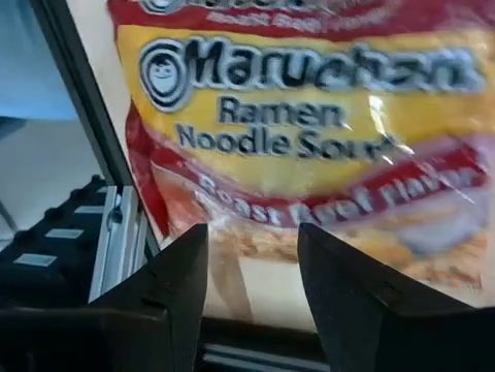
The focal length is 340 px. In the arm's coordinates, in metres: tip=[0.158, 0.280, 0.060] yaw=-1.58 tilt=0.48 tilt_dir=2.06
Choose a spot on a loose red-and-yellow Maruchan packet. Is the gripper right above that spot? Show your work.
Loose red-and-yellow Maruchan packet: pixel (302, 134)
Where the gripper would land: (291, 189)
Gap right in the picture ≈ 0.002 m
Gap up in the picture ≈ 0.024 m
Picture right, in the arm's axes = (cos(yaw), sin(yaw)) = (cos(-1.58), sin(-1.58)) = (-0.009, -1.000)
Picture up, in the arm's axes = (-sin(yaw), cos(yaw)) = (1.000, -0.009)
Move = gap right × picture right + gap up × picture up = 0.002 × (-0.009, -1.000) + 0.024 × (1.000, -0.009) = (0.024, -0.002) m
Target = tip + move = (0.158, 0.280) + (0.024, -0.002) = (0.182, 0.278) m
Length of the move = √(0.024² + (-0.002)²) = 0.024 m
Lined up (within 0.02 m)? 0.024 ≥ 0.02, so no
